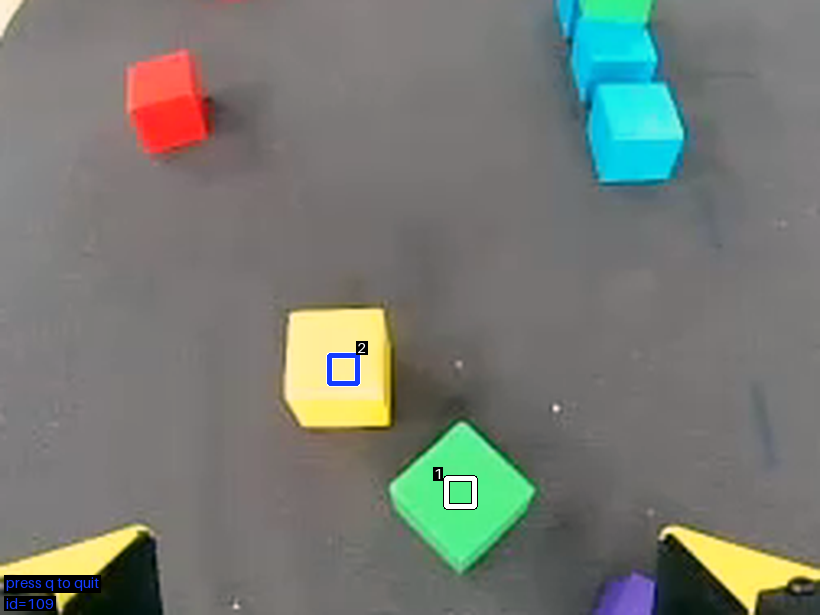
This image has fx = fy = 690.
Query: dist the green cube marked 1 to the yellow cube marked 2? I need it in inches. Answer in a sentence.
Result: The Euclidean distance from the green cube marked 1 to the yellow cube marked 2 measures 2.0 inches.
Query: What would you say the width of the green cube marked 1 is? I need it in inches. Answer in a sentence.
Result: The width of the green cube marked 1 is 1.3 inches.
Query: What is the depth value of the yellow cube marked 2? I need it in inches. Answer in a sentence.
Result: Measured from the camera, the yellow cube marked 2 is 8.1 inches away.
